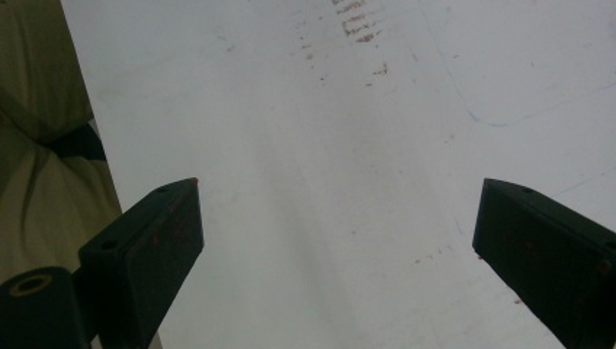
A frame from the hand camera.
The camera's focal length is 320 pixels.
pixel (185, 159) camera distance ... 25.5 cm
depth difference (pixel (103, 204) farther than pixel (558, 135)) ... 6.7 cm
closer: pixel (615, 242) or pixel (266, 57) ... pixel (615, 242)
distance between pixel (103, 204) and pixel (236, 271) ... 20.6 cm
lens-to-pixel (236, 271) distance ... 24.4 cm
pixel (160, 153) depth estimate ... 25.4 cm
